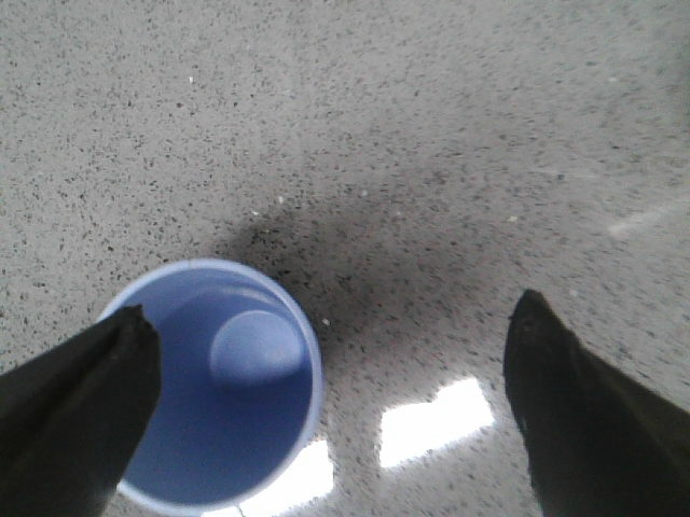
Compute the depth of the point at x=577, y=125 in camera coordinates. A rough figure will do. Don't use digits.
twenty-nine centimetres

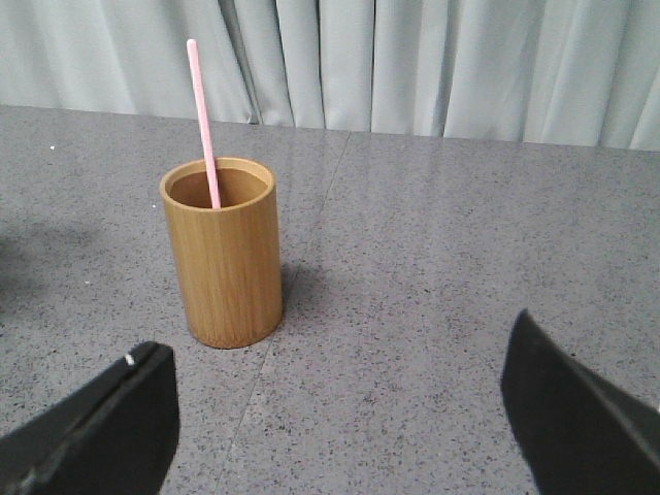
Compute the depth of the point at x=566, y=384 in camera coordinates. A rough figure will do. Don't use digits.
nine centimetres

